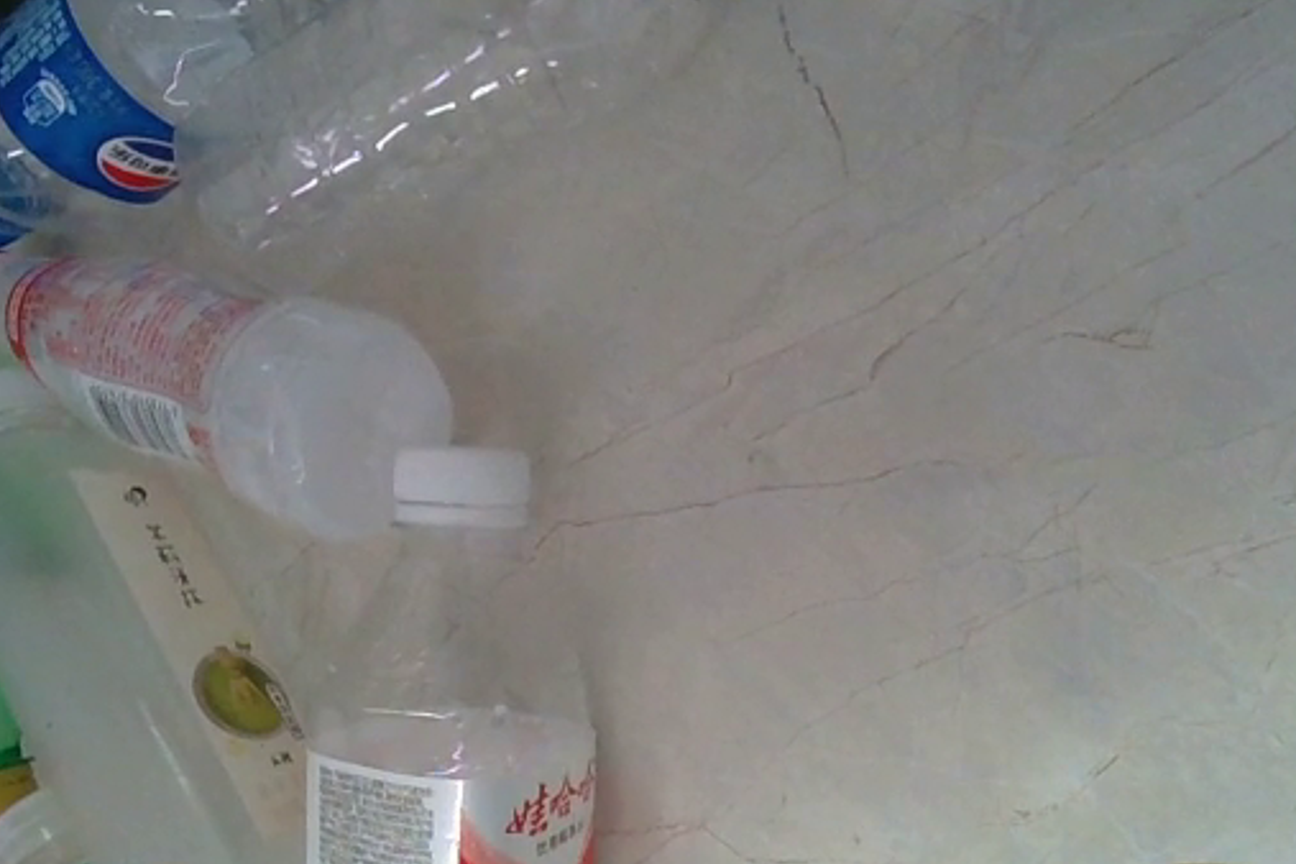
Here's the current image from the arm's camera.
If you walked around to the far side and faced the camera, would the white cap at <451, 486> be on your left or right relative to the blue-capped bottle at <62, 98>?
=> left
Suppose the white cap at <451, 486> is dragged straight away from the blue-capped bottle at <62, 98>. Which way does it move in the camera's view, right or left?
=> right
